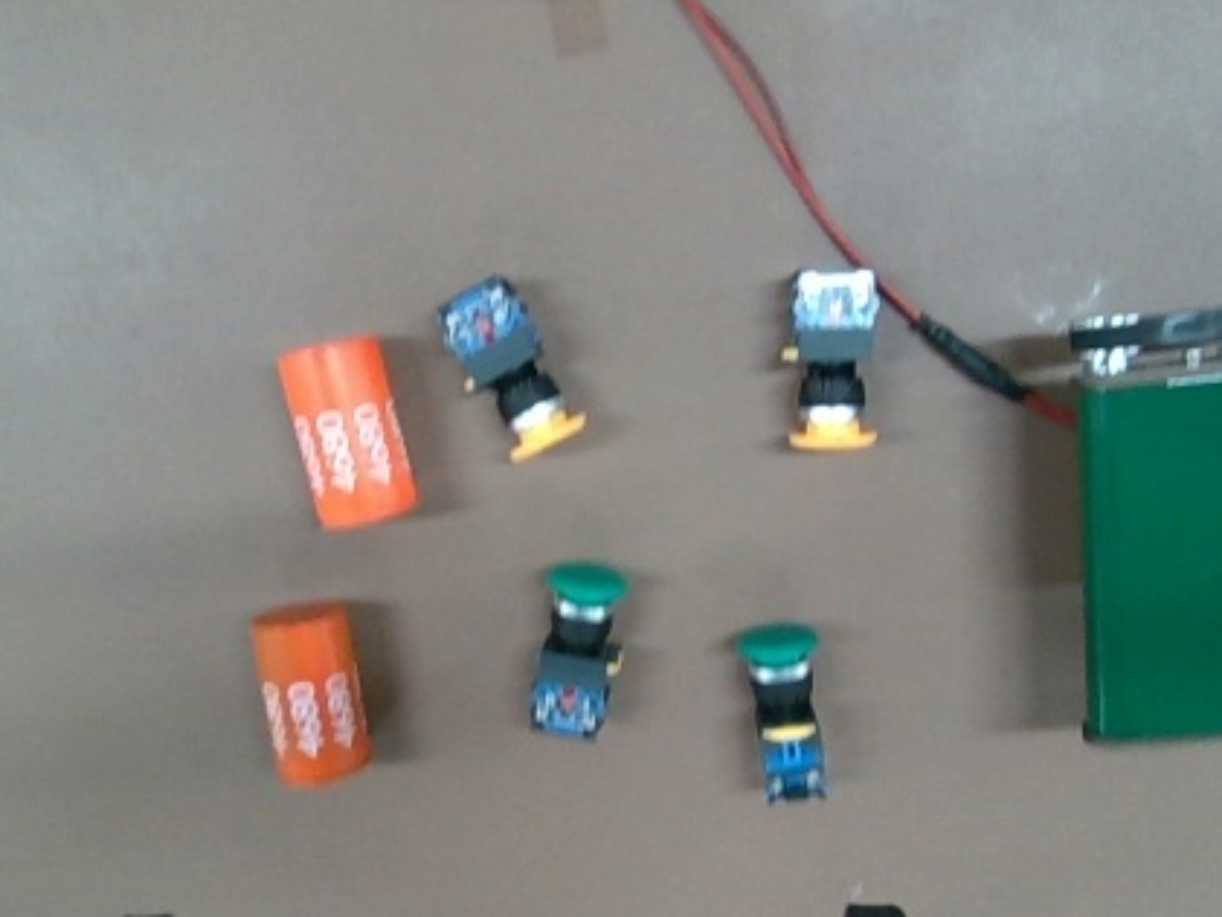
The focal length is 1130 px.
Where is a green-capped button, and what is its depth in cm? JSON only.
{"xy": [770, 645], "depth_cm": 51.9}
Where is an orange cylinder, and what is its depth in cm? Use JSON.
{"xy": [338, 390], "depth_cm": 49.5}
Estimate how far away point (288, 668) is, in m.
0.52
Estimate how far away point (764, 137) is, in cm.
50.1
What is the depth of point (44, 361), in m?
0.54
